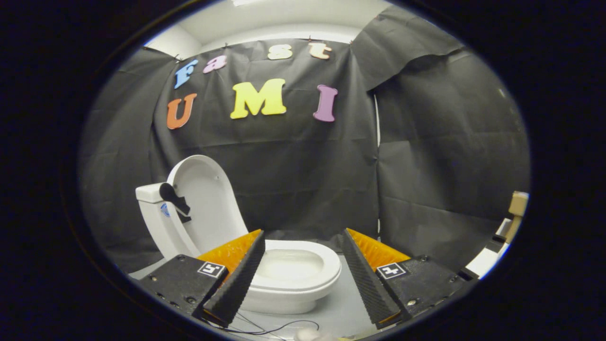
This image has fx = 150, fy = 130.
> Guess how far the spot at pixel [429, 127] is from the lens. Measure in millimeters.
About 480 mm from the camera.
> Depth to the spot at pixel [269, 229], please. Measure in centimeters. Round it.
109 cm from the camera.
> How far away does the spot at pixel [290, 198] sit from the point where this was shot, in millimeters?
It's about 1062 mm away.
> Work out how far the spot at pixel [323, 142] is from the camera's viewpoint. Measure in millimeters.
The depth is 1011 mm.
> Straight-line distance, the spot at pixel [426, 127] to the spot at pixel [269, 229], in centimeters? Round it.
Best guess: 127 cm.
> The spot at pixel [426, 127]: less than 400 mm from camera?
No.
